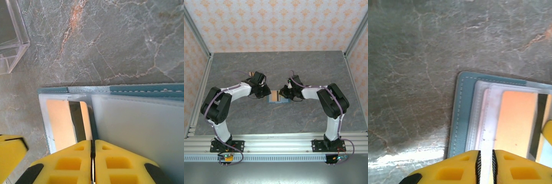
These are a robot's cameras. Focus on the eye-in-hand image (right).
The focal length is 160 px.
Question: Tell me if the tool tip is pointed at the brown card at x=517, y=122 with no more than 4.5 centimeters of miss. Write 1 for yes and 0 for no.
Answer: 1

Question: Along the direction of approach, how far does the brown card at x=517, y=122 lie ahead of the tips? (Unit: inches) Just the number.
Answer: 1.6

